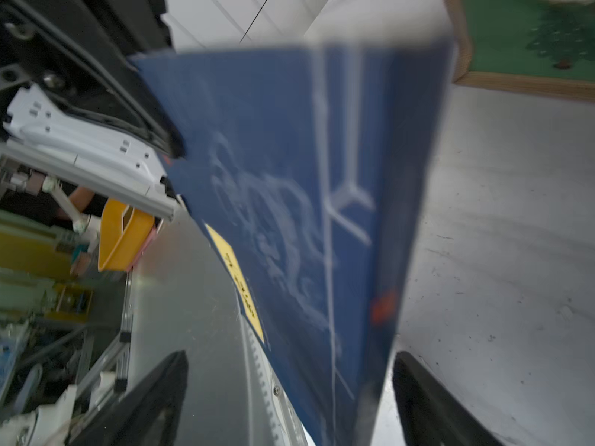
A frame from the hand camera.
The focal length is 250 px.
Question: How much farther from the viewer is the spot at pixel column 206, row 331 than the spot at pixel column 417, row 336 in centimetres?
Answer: approximately 20.5 cm

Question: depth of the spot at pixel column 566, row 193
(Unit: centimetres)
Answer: approximately 19.7 cm

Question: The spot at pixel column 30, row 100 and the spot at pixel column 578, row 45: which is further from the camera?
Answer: the spot at pixel column 30, row 100

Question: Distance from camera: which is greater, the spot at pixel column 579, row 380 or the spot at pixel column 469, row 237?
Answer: the spot at pixel column 469, row 237

